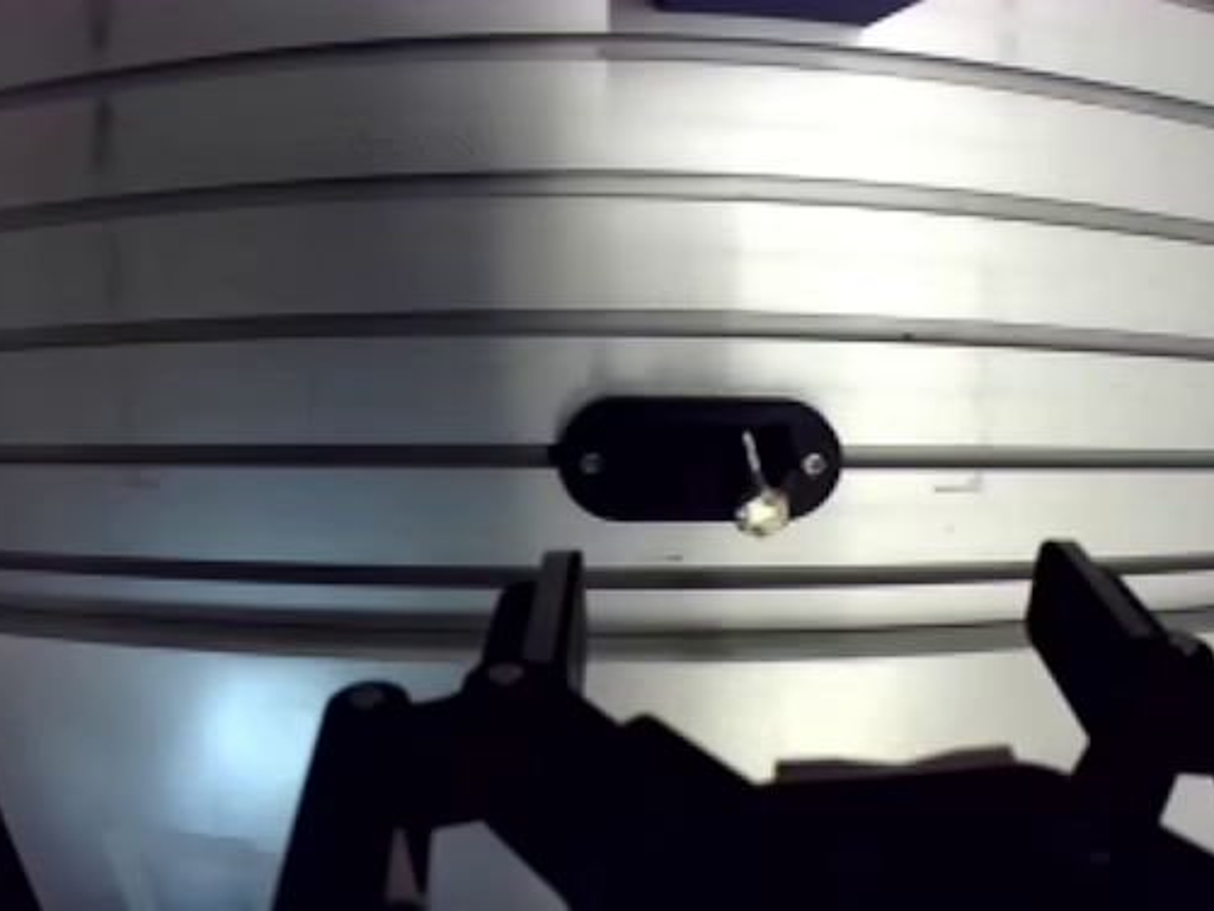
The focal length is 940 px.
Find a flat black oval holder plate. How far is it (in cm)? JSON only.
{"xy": [648, 456], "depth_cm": 33.7}
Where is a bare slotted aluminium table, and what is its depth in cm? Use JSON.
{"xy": [354, 219], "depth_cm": 31.5}
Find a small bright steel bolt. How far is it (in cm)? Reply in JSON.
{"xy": [764, 497], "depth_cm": 30.2}
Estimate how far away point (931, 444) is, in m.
0.353
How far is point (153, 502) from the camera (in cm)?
34.3
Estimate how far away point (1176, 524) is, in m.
0.371
